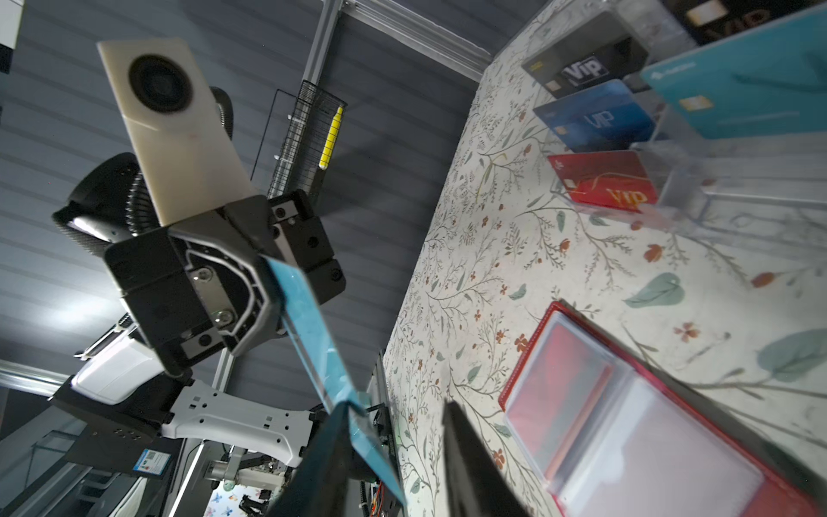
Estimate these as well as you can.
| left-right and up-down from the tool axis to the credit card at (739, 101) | 14.6 centimeters to the right, 8.6 centimeters up |
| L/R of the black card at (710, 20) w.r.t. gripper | right |
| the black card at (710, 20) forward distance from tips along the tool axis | 8.8 centimeters |
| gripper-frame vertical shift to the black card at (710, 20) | 11.4 centimeters up |
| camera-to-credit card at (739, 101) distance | 12.3 centimeters |
